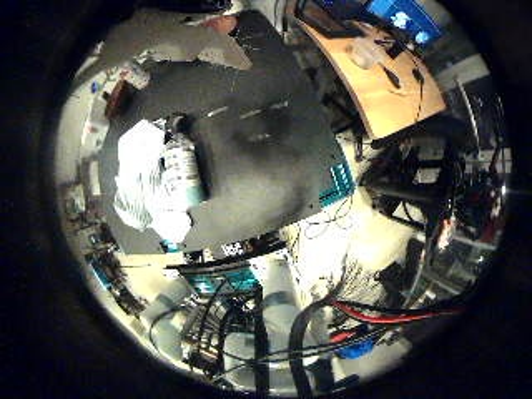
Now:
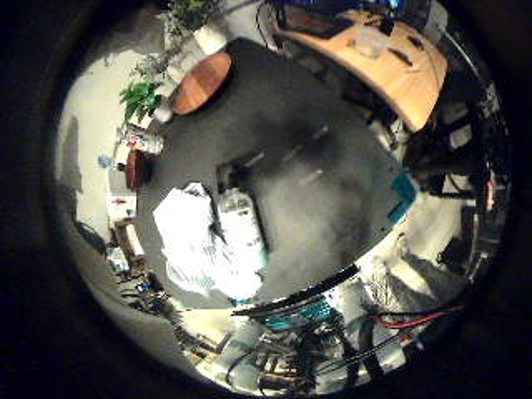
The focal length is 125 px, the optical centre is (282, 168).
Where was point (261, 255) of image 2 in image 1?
[195, 197]
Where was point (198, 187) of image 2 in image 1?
[163, 123]
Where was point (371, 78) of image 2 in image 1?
[349, 81]
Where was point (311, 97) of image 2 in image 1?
[286, 76]
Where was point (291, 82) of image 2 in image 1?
[276, 59]
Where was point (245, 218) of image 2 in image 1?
[187, 157]
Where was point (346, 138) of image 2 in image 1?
[301, 118]
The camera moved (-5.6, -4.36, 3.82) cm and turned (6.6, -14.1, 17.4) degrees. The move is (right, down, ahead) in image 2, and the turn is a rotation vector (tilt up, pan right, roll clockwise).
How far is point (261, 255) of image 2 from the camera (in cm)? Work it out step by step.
Same point in image 1: (195, 197)
Lens distortion: too large to triangulate
Depth: about 20.5 cm
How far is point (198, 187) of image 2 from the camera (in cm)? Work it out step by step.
Same point in image 1: (163, 123)
Lens distortion: too large to triangulate
Depth: about 28.8 cm
